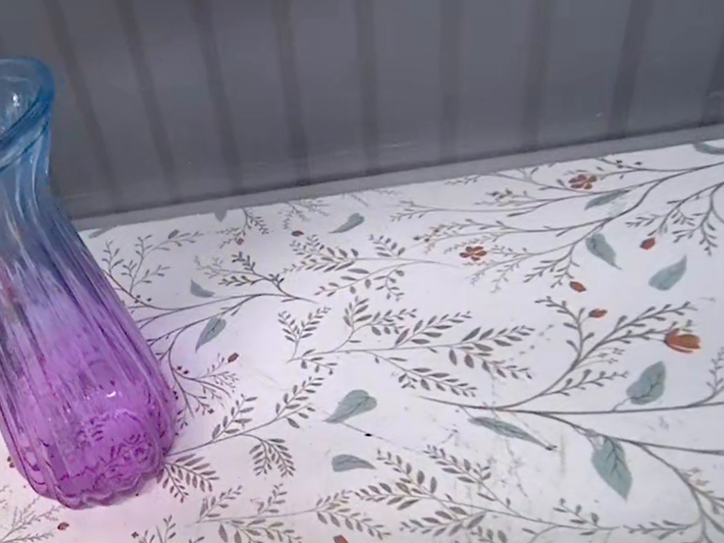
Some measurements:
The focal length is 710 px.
**Question:** Tell me how far into the scene the point at x=38, y=388 sits, measured from the camera. (in centimeters) Format: JSON
**Answer:** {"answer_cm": 32.5}

**Question:** Any idea how far the point at x=38, y=388 is from the point at x=70, y=347, in centimeters? Format: JSON
**Answer:** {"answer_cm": 2.8}

**Question:** If you measured straight from the point at x=600, y=465 to the point at x=433, y=338 with a ruler, what would you get, in centimeters? Format: JSON
**Answer:** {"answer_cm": 11.7}

**Question:** Depth of the point at x=624, y=430 from the viewer, in centimeters? Format: JSON
**Answer:** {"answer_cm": 41.3}

**Question:** The point at x=646, y=250 and the point at x=624, y=430: distance, in centimeters? Format: JSON
**Answer:** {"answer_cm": 13.4}

**Question:** Say the depth of the point at x=600, y=465. (in centimeters) Format: JSON
**Answer:** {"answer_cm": 39.8}

